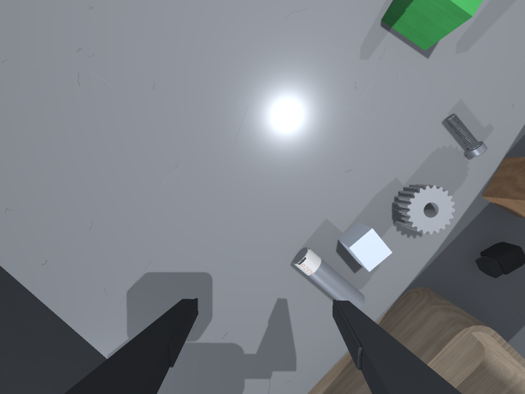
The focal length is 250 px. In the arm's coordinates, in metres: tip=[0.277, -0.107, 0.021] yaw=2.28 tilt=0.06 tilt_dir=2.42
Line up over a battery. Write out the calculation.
Battery: pixel (327, 277)
Where the gripper would land: (259, 246)
Gap right in the picture ~ 0.055 m
Gap up in the picture ~ -0.021 m
Picture right, in the arm's axes = (cos(yaw), sin(yaw)) = (cos(2.28), sin(2.28)) = (-0.651, 0.759)
Picture up, in the arm's axes = (-sin(yaw), cos(yaw)) = (-0.759, -0.651)
Move = gap right * picture right + gap up * picture up = 0.055 * (-0.651, 0.759) + (-0.021) * (-0.759, -0.651) = (-0.020, 0.055) m
New position = tip + move = (0.277, -0.107) + (-0.020, 0.055) = (0.257, -0.052) m
Distance to move = sqrt((-0.020)**2 + 0.055**2) = 0.059 m
Lined up before the move (within 0.02 m)? 0.059 >= 0.02, so no
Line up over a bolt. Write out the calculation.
Bolt: pixel (466, 136)
Where the gripper would land: (259, 246)
Gap right in the picture ~ 0.169 m
Gap up in the picture ~ 0.094 m
Picture right, in the arm's axes = (cos(yaw), sin(yaw)) = (cos(2.28), sin(2.28)) = (-0.651, 0.759)
Picture up, in the arm's axes = (-sin(yaw), cos(yaw)) = (-0.759, -0.651)
Move = gap right * picture right + gap up * picture up = 0.169 * (-0.651, 0.759) + 0.094 * (-0.759, -0.651) = (-0.181, 0.067) m
New position = tip + move = (0.277, -0.107) + (-0.181, 0.067) = (0.096, -0.040) m
Distance to move = sqrt((-0.181)**2 + 0.067**2) = 0.193 m
Lined up before the move (within 0.02 m)? 0.193 >= 0.02, so no
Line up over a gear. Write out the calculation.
Gear: pixel (415, 204)
Where the gripper would land: (259, 246)
Gap right in the picture ~ 0.121 m
Gap up in the picture ~ 0.040 m
Picture right, in the arm's axes = (cos(yaw), sin(yaw)) = (cos(2.28), sin(2.28)) = (-0.651, 0.759)
Picture up, in the arm's axes = (-sin(yaw), cos(yaw)) = (-0.759, -0.651)
Move = gap right * picture right + gap up * picture up = 0.121 * (-0.651, 0.759) + 0.040 * (-0.759, -0.651) = (-0.109, 0.066) m
New position = tip + move = (0.277, -0.107) + (-0.109, 0.066) = (0.168, -0.041) m
Distance to move = sqrt((-0.109)**2 + 0.066**2) = 0.127 m
Lined up before the move (within 0.02 m)? 0.127 >= 0.02, so no
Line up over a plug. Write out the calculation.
Plug: pixel (500, 259)
Where the gripper would land: (259, 246)
Gap right in the picture ~ 0.199 m
Gap up in the picture ~ -0.006 m
Picture right, in the arm's axes = (cos(yaw), sin(yaw)) = (cos(2.28), sin(2.28)) = (-0.651, 0.759)
Picture up, in the arm's axes = (-sin(yaw), cos(yaw)) = (-0.759, -0.651)
Move = gap right * picture right + gap up * picture up = 0.199 * (-0.651, 0.759) + (-0.006) * (-0.759, -0.651) = (-0.125, 0.155) m
New position = tip + move = (0.277, -0.107) + (-0.125, 0.155) = (0.152, 0.048) m
Distance to move = sqrt((-0.125)**2 + 0.155**2) = 0.199 m
Lined up before the move (within 0.02 m)? 0.199 >= 0.02, so no
